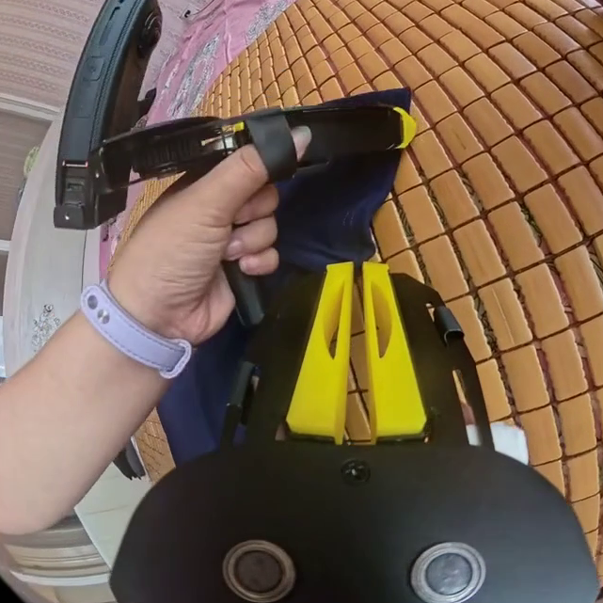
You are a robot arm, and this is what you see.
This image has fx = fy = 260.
Q: Give the depth of the spot at pixel <452, 239> relative to the camera. Use centimeters. Number only.
A: 13.3
Q: Can you tell if the spot at pixel <549, 221> is more than 22cm away from the camera? Yes or no?
A: no
Q: depth of the spot at pixel <501, 135>
Use centimeters. Number only.
A: 10.6
Q: Find the distance between the spot at pixel <463, 47> and the camera. Use centimeters. Number only.
A: 11.0
Q: Which is farther out, the spot at pixel <293, 94> or the spot at pixel <365, 159>?
A: spot at pixel <293, 94>
